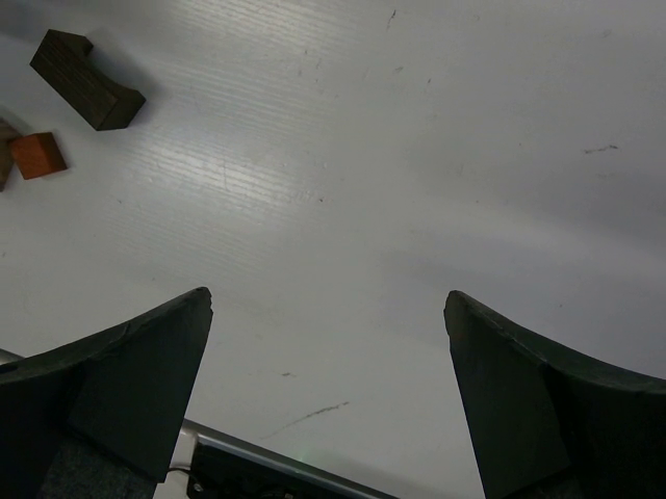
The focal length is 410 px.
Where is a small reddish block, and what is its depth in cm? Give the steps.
Pixel: (35, 151)
Endpoints: (15, 162), (58, 148)
Span in the image = sqrt((58 - 15)^2 + (162 - 148)^2) = 45 px
Physical span ≈ 3.3 cm
Distance = focal length * physical span / span in the image = 410 * 3.3 / 45 = 30.1 cm
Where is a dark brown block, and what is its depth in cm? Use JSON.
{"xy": [107, 104], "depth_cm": 26.5}
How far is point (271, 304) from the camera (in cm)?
32.8
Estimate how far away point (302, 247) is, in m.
0.306
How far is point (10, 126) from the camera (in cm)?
31.6
